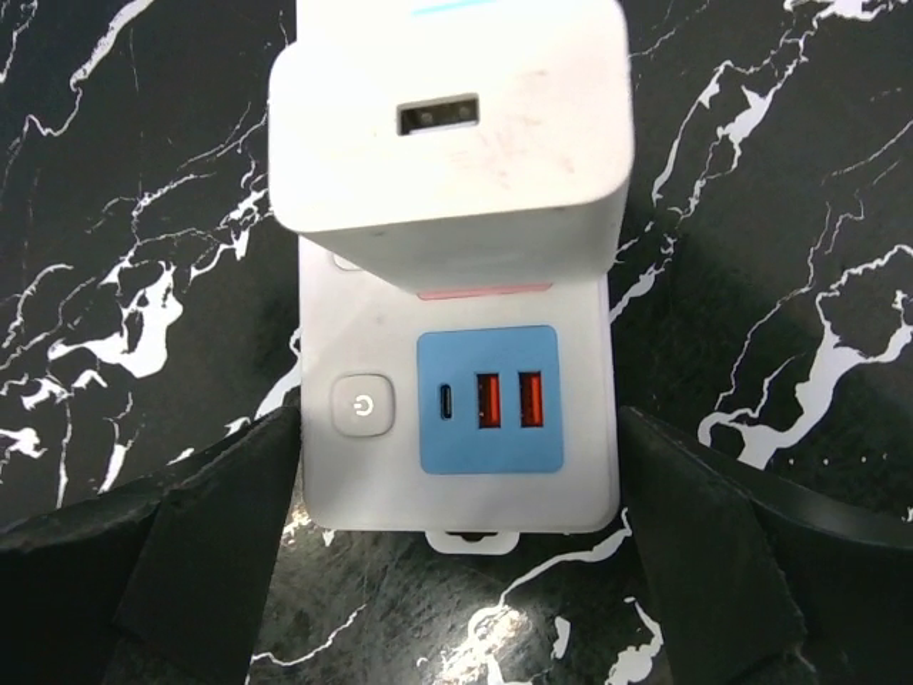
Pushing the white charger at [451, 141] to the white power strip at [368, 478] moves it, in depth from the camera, farther
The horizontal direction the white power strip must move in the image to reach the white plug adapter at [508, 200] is right.
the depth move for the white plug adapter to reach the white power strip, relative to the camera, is farther
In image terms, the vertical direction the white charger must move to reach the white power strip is down.
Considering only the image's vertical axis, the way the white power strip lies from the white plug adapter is down.
